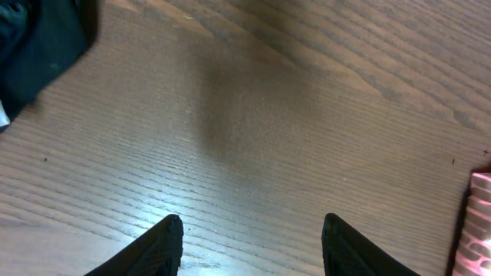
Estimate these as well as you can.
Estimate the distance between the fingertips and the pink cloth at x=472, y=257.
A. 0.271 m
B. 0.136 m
A. 0.271 m

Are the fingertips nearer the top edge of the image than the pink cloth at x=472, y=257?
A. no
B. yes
B. yes

